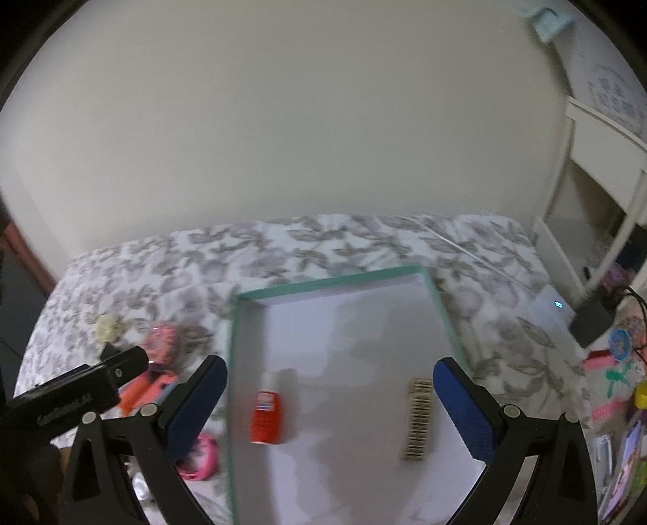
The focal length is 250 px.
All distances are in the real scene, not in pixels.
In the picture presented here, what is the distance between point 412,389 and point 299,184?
1.147ft

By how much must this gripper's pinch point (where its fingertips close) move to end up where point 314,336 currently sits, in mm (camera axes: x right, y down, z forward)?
(-16, 21, 143)

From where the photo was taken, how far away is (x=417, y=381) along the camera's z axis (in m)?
0.211

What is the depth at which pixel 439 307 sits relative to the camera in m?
0.247

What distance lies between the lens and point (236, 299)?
0.282 m

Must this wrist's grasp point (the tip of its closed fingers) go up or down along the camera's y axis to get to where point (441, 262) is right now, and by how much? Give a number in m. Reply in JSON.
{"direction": "up", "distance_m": 0.067}

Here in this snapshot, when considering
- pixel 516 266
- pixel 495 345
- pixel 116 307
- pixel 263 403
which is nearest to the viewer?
pixel 263 403

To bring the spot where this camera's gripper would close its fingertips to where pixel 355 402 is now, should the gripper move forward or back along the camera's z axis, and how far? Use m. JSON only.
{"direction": "forward", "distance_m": 0.091}

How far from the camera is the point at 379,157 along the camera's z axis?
352 mm

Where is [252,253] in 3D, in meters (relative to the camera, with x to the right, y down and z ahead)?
(-0.119, -0.049, 0.376)

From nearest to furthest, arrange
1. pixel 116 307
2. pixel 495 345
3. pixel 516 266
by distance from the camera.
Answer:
pixel 495 345 → pixel 516 266 → pixel 116 307

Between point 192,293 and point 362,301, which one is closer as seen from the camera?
point 362,301

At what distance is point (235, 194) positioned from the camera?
1.350ft

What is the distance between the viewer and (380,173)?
370mm

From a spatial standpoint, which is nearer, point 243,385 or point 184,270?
point 243,385

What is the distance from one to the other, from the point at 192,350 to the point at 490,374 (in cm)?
35.4

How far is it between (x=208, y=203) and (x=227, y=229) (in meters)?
0.071

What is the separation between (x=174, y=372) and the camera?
0.257 meters

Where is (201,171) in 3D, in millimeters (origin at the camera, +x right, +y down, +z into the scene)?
(-230, -206, 380)

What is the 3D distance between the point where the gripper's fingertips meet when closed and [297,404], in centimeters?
13.0

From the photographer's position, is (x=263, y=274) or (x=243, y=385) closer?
(x=243, y=385)

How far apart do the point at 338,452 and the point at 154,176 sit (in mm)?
555

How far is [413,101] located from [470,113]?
0.095 metres

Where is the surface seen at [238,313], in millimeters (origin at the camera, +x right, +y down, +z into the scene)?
(-106, 34, 281)

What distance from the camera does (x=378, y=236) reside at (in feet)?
1.205

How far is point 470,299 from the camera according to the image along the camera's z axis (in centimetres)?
27.9

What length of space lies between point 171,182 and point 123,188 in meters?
0.159
